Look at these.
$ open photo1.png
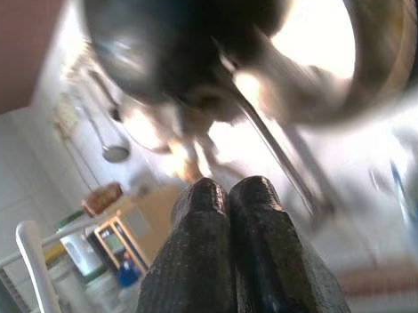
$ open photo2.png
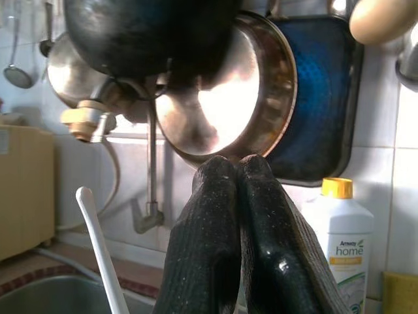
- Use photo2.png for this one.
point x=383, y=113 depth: 40.5 centimetres
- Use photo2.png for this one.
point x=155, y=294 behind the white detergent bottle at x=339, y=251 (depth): 12.7 centimetres
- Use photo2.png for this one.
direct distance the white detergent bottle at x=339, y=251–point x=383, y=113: 22.6 centimetres
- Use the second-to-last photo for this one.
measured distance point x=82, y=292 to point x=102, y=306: 7.4 centimetres
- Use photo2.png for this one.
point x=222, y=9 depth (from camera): 37.3 centimetres
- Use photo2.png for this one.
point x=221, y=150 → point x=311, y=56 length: 19.3 centimetres
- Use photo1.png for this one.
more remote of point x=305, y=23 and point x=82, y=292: point x=82, y=292
